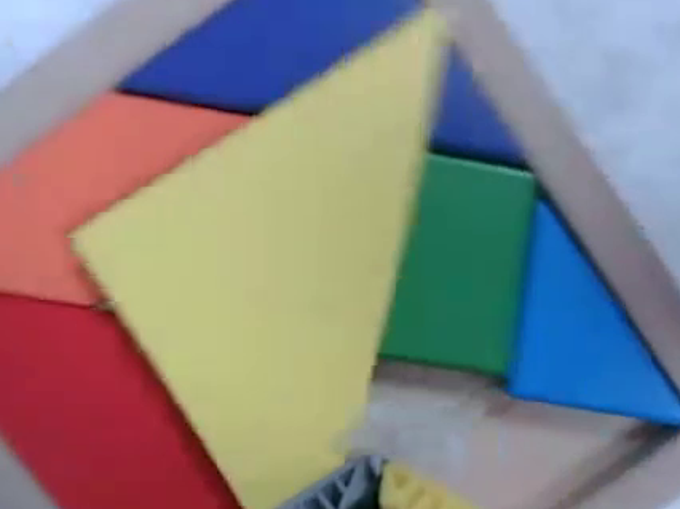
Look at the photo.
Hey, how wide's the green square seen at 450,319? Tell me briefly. To grasp the green square seen at 450,319, the gripper must open about 0.8 inches.
